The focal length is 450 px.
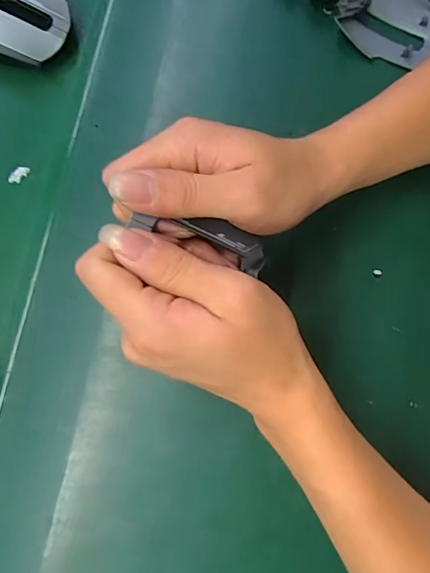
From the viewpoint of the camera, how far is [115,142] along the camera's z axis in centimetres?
33.6

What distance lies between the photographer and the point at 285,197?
0.219m

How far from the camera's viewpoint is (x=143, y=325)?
196mm

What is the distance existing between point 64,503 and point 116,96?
11.16 inches

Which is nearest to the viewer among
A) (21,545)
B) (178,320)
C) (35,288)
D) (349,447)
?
(178,320)

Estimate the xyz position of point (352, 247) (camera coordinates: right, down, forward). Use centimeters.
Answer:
(9.9, -2.8, 31.2)

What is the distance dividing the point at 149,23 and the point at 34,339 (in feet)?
0.826

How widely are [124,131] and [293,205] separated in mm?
173

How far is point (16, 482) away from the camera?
294mm

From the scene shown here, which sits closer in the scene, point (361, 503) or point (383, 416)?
point (361, 503)

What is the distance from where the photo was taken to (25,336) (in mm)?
319

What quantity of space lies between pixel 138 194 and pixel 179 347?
7.1 centimetres

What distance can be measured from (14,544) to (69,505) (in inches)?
1.53

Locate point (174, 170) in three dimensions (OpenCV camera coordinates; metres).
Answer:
(-0.018, -0.054, 0.213)

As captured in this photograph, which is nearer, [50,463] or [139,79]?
[50,463]

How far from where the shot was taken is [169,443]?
0.974 feet

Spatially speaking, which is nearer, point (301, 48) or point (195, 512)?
point (195, 512)

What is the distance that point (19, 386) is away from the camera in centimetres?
30.9

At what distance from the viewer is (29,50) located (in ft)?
1.128

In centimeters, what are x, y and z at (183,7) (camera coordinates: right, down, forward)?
(-2.3, -22.1, 36.1)

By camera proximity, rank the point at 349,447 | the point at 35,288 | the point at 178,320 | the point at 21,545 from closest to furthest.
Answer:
the point at 178,320 < the point at 349,447 < the point at 21,545 < the point at 35,288

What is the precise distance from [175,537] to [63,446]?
0.091 metres

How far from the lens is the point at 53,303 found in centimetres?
32.1
